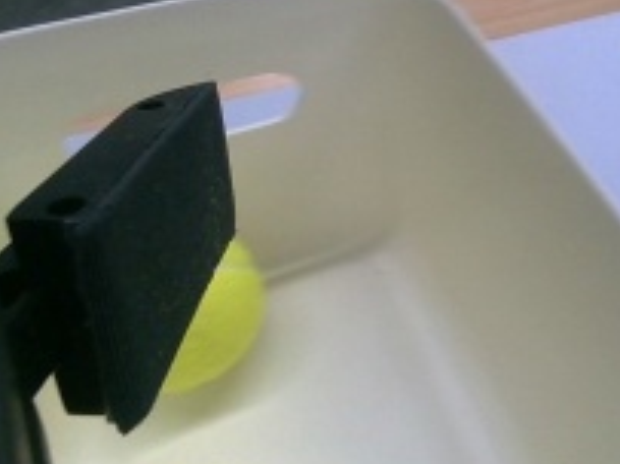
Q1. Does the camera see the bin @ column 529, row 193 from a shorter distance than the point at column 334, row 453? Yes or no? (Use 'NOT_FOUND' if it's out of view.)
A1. yes

